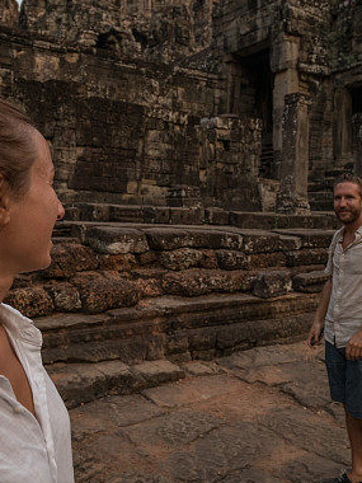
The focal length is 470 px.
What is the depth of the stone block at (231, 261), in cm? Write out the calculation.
Edges: (216, 260), (248, 260)
True size ≈ 36.1 cm
Apparent size = 248 − 216 = 32 px
Depth = focal length × true size ÷ apparent size = 470 × 36.1 ÷ 32 = 530.2 cm
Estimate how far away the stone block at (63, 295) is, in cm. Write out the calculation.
Edges: (50, 296), (80, 296)
True size ≈ 24.5 cm
Apparent size = 80 − 50 = 30 px
Depth = focal length × true size ÷ apparent size = 470 × 24.5 ÷ 30 = 383.8 cm
